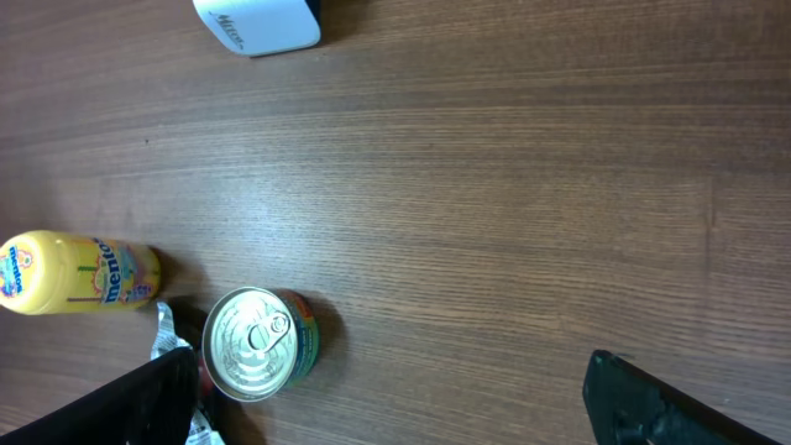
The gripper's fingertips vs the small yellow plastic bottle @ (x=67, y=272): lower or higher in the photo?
lower
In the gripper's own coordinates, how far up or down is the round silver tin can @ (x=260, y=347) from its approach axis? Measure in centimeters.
down by 11.6 centimeters
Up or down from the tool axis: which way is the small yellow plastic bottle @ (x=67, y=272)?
down
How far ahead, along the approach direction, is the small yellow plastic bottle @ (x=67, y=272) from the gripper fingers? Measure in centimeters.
15.1 centimeters
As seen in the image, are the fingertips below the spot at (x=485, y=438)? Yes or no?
no
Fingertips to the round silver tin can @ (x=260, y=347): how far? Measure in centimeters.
19.9 centimeters
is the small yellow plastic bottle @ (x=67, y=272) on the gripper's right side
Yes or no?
no
